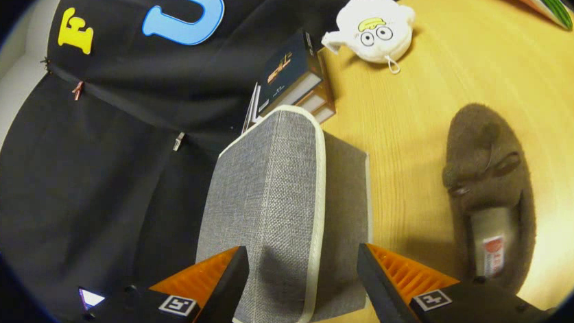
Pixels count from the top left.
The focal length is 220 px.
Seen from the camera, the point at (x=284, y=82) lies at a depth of 42.2 centimetres.
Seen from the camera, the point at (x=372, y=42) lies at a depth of 32.3 centimetres.
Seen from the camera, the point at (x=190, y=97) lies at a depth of 95.0 centimetres.
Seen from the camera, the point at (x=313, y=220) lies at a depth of 18.2 centimetres.
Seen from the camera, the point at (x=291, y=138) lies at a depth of 22.1 centimetres.
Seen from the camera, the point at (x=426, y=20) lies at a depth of 31.3 centimetres.
